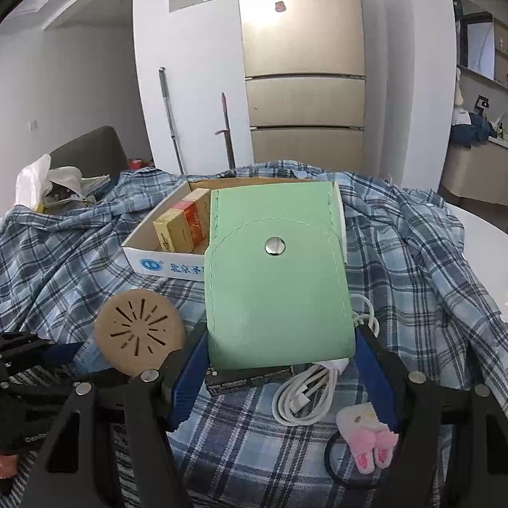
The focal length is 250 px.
A string stretched from the green pouch @ (273, 309) to the plaid cloth @ (267, 473) would measure 11.5 cm.
To fit around the green pouch, the fingers should spread 6.9 cm.
